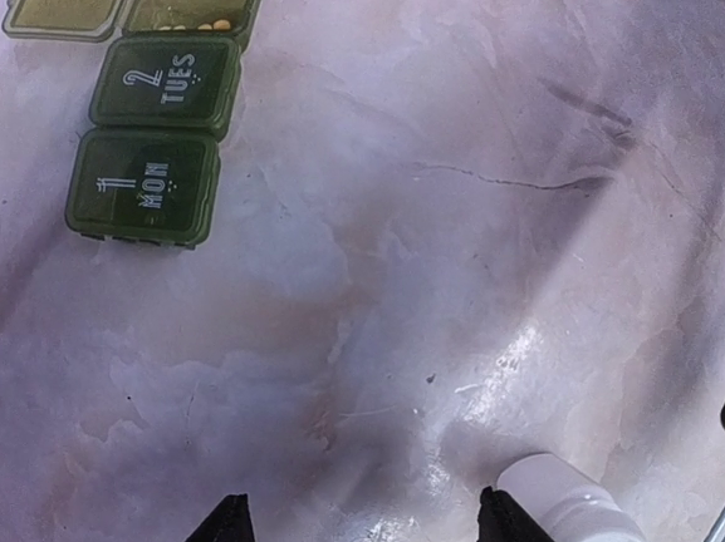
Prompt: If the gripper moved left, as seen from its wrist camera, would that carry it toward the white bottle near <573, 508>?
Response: no

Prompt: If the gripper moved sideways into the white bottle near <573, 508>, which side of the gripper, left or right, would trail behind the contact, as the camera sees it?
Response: left

